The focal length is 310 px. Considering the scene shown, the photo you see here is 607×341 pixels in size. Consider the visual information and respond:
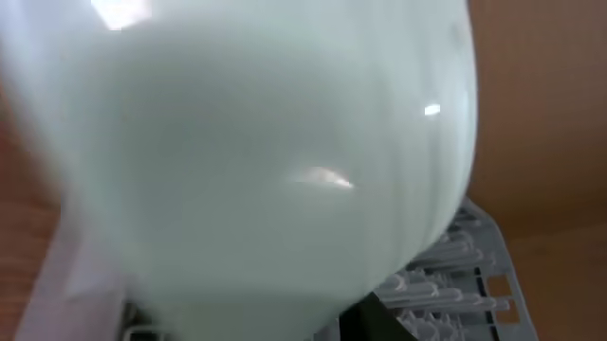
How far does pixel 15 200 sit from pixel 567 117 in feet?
1.364

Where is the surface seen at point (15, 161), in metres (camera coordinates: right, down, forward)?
(-0.141, -0.004, 0.150)

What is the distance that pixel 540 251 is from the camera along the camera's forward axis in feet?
1.715

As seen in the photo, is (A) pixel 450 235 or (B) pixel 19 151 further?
(A) pixel 450 235

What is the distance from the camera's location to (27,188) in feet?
0.494

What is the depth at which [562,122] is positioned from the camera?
29.0 centimetres

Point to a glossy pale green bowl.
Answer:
(248,161)

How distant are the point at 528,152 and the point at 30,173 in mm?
418

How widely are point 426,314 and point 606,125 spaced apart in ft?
0.873

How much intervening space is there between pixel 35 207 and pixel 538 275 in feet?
2.169

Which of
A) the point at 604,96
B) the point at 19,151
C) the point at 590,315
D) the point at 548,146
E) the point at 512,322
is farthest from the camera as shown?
the point at 590,315

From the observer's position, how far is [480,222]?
1.425 feet

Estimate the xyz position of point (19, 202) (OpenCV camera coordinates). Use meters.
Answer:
(-0.136, 0.016, 0.147)

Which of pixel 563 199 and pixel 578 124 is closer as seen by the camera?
pixel 578 124

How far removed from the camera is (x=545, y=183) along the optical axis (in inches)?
14.96

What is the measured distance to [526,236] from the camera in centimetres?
53.9

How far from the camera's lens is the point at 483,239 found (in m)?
0.440

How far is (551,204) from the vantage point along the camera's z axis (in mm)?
429
